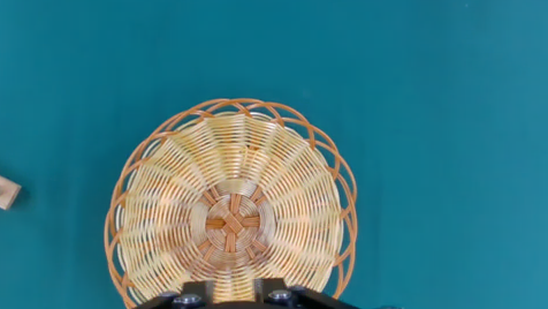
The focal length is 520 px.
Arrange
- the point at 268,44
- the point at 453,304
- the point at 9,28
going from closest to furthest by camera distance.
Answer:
the point at 9,28 → the point at 268,44 → the point at 453,304

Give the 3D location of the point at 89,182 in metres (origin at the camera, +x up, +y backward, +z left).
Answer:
(-0.024, -0.441, 0.160)

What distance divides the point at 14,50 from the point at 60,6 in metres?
0.05

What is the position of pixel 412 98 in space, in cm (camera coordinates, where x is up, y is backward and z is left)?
(5.5, -52.1, -13.6)

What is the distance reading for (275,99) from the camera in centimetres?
48.5

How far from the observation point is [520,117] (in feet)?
1.81

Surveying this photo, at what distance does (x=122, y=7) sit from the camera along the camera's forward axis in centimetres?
45.1

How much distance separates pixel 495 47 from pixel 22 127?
460 millimetres

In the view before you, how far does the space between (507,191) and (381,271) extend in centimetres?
15.6

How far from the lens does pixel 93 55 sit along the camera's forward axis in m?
0.44

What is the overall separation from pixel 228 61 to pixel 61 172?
177 mm

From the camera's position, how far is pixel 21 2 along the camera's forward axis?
0.43 metres

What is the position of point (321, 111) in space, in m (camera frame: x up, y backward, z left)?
(0.041, -0.497, -0.045)

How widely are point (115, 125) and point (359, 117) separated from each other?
22.9 cm

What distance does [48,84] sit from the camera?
43.4 cm

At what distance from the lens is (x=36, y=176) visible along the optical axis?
43.0 cm

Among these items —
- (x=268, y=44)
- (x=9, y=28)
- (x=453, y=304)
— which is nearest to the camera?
(x=9, y=28)

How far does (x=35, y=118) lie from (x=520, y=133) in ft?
1.54

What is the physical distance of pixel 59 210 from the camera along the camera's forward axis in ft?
1.42

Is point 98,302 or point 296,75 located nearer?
point 98,302

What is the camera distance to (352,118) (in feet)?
1.66

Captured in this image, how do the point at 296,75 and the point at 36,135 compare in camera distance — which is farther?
the point at 296,75

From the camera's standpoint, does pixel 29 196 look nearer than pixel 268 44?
Yes
